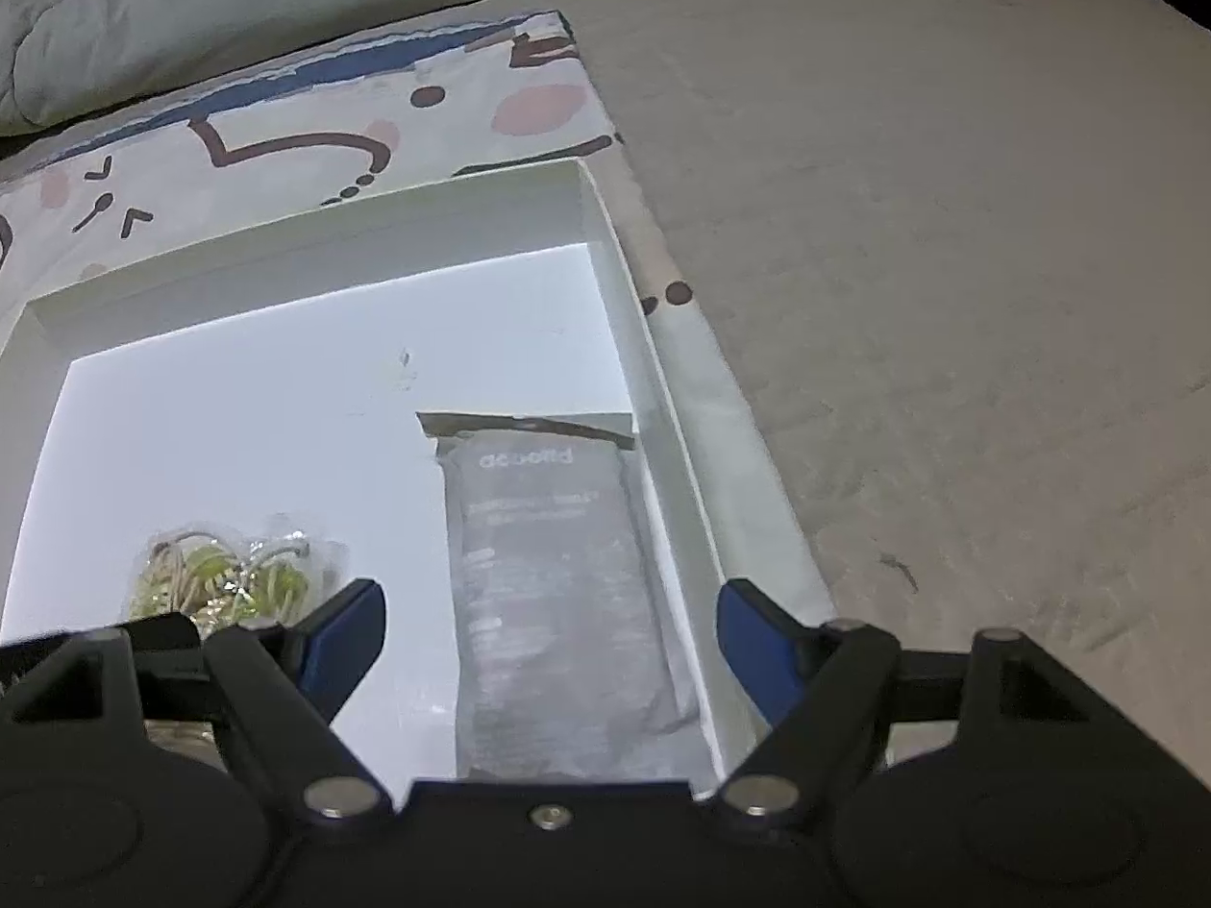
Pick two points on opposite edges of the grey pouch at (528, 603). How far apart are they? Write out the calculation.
True size ≈ 6.6 cm
Opposite edges: (454, 611), (662, 590)
Size in the image = sqrt((662 - 454)^2 + (611 - 590)^2) = 209 px
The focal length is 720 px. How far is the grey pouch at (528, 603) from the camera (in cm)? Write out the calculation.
Distance = focal length * true size / size in the image = 720 * 6.6 / 209 = 22.7 cm
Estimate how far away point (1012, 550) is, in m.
0.242
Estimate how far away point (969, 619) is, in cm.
23.0
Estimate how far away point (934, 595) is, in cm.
23.8
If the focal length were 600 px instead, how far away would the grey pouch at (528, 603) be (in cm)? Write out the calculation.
Distance = focal length * true size / size in the image = 600 * 6.6 / 209 = 18.9 cm
